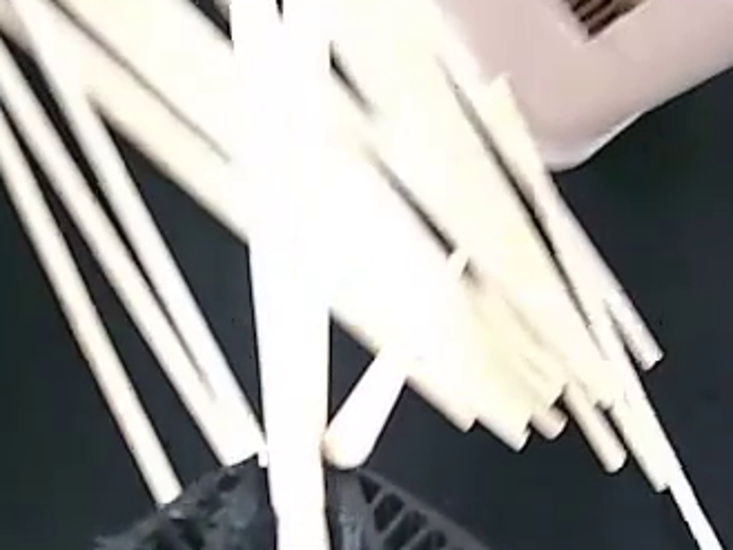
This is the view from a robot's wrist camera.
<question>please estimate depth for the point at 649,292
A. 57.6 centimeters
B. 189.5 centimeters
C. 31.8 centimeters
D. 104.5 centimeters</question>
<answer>C</answer>
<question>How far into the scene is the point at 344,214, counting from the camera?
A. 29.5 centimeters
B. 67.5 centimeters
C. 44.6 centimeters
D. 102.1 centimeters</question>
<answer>A</answer>
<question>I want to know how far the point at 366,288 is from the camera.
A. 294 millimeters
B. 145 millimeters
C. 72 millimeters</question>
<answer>A</answer>
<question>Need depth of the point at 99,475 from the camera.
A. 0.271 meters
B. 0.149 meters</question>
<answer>A</answer>
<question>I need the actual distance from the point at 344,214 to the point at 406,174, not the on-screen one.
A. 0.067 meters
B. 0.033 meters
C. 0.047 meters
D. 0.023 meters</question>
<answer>D</answer>
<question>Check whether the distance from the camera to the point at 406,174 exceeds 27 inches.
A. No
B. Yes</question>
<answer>A</answer>
